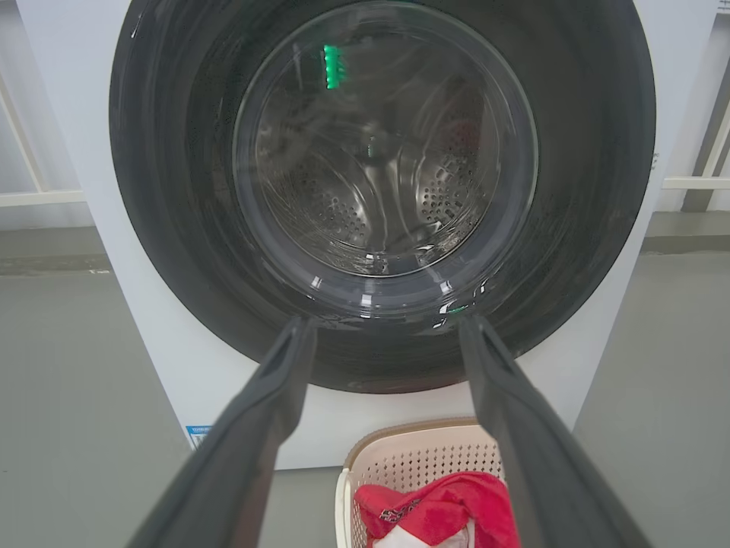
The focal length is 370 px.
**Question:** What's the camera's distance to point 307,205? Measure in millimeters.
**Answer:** Roughly 428 mm from the viewpoint.

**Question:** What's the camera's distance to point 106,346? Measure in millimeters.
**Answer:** Roughly 833 mm from the viewpoint.

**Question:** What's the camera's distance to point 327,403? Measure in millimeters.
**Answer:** Roughly 554 mm from the viewpoint.

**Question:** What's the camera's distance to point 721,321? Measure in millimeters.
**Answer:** Roughly 976 mm from the viewpoint.

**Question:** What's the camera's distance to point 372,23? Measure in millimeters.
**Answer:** Roughly 330 mm from the viewpoint.

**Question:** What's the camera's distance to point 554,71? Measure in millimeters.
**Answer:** Roughly 329 mm from the viewpoint.

